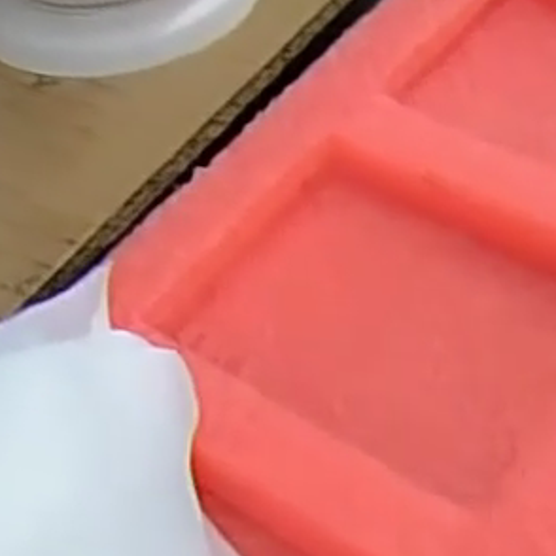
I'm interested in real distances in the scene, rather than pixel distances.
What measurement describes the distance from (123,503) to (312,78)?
9.8cm

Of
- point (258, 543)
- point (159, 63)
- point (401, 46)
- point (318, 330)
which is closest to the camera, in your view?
point (258, 543)

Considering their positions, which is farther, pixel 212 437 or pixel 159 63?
pixel 159 63

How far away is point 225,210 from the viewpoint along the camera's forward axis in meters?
0.227

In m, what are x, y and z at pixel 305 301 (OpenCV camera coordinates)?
(0.005, 0.004, 0.222)

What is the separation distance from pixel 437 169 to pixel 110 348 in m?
0.070

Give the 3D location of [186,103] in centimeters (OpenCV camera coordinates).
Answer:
(-2.1, -4.0, 28.9)

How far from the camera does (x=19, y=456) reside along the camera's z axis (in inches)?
7.35

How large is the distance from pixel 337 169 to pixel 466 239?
2.7cm

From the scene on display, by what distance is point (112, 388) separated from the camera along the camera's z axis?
196mm

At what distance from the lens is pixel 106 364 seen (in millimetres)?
198

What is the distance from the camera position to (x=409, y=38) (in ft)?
0.837

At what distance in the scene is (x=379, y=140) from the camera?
23.5cm

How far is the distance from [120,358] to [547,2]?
4.99 inches

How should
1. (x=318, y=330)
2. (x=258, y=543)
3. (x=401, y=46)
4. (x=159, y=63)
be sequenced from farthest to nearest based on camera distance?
(x=159, y=63) → (x=401, y=46) → (x=318, y=330) → (x=258, y=543)

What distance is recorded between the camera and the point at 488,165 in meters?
0.230

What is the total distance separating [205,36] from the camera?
0.300 m

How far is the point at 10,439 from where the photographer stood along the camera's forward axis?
0.188 m

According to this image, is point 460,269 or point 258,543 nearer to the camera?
point 258,543

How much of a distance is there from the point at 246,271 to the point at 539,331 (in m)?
0.052

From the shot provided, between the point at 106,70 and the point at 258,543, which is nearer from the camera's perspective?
the point at 258,543

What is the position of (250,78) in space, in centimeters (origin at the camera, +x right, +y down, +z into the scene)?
(-0.6, -4.6, 29.3)

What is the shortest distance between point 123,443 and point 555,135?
0.106 m
